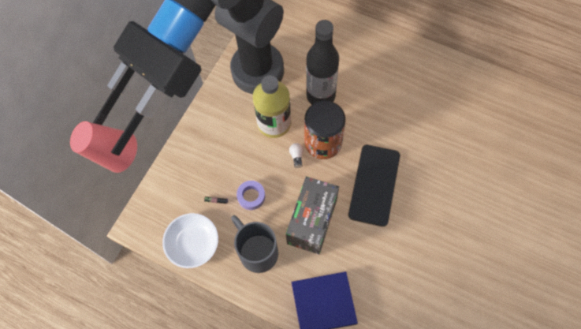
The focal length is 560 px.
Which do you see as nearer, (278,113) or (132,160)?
(132,160)

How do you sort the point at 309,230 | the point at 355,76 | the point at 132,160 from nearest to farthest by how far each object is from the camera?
the point at 132,160 < the point at 309,230 < the point at 355,76

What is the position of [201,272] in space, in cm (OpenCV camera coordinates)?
(-16.2, 19.6, 102.3)

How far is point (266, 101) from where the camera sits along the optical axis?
39.59 inches

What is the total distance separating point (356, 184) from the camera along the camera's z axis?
107.0 centimetres

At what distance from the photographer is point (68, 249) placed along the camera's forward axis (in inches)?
77.88

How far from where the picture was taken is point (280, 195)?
1074mm

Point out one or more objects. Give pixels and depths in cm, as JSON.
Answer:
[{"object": "phone", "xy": [374, 185], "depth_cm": 106.8}, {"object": "bulb", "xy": [296, 154], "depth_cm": 107.9}, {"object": "box", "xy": [324, 303], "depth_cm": 97.5}]

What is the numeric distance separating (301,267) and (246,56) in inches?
16.07

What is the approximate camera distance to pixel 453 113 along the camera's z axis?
1130 millimetres

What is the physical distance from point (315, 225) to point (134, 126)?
35.3 centimetres

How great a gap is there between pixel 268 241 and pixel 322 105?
26.8cm

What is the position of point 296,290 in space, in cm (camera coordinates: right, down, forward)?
(1.1, 21.9, 98.4)

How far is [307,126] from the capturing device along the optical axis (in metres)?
1.008

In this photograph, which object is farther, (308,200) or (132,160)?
(308,200)

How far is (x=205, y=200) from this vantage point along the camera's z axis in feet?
3.492

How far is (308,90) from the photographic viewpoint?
1.104 m

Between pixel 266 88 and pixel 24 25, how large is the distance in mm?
510
